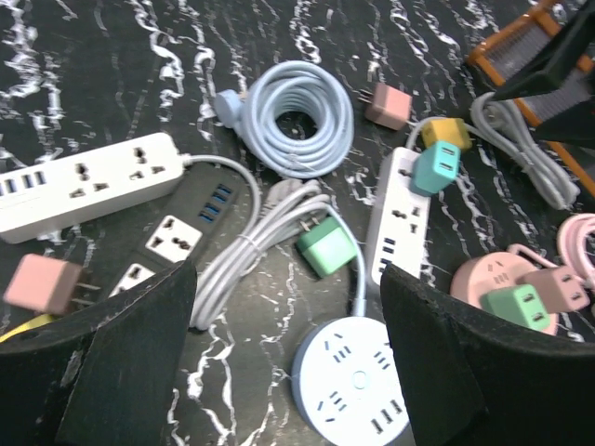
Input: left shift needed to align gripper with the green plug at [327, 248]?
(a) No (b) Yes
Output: (a)
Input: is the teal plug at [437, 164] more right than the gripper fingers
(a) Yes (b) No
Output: (a)
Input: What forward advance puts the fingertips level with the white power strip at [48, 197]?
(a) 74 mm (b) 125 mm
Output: (b)
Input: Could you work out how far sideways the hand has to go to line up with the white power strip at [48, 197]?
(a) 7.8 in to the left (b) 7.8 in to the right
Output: (a)
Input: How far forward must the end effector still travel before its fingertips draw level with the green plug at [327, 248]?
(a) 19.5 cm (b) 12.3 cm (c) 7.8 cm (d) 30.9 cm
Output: (b)
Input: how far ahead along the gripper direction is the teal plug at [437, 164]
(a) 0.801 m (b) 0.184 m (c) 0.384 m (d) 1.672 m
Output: (b)
